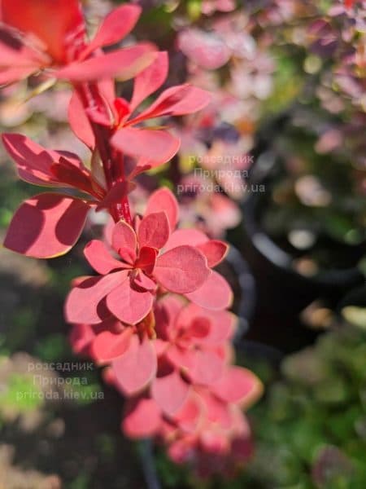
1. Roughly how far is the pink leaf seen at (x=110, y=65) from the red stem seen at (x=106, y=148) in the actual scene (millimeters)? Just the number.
45
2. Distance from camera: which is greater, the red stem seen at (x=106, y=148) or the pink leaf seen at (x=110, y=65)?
red stem
